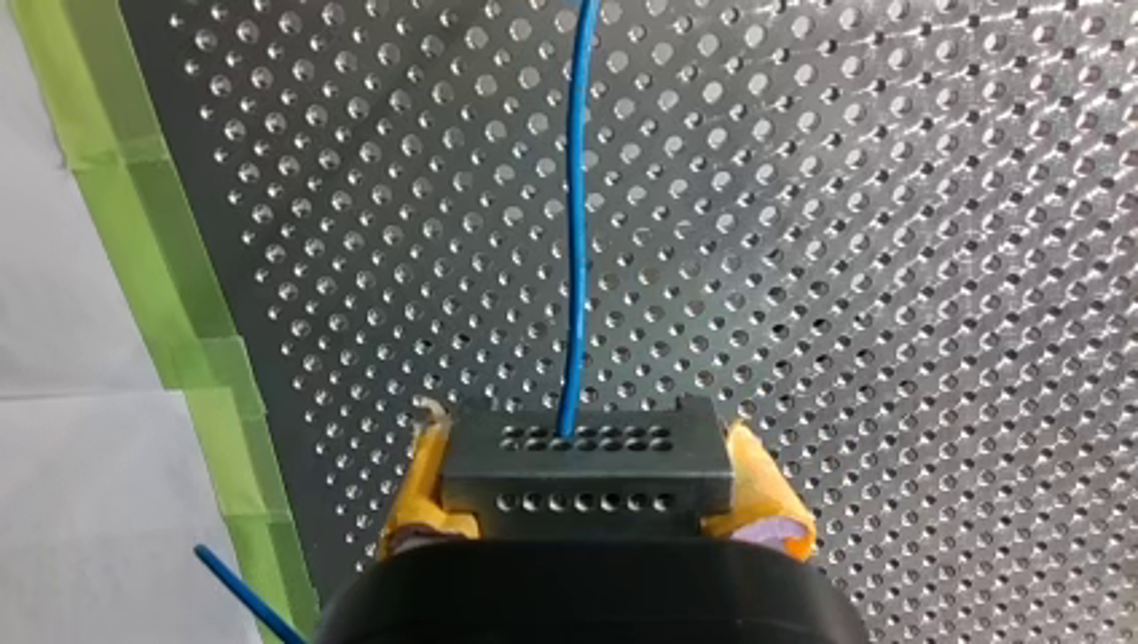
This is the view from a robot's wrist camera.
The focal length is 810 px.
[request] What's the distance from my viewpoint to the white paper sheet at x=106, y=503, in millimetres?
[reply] approx. 468 mm
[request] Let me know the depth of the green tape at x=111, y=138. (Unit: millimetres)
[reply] approx. 381 mm
